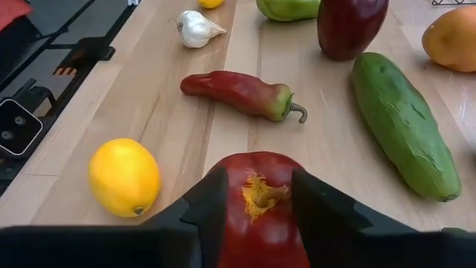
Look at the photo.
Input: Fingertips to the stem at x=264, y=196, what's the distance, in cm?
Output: 1.1 centimeters
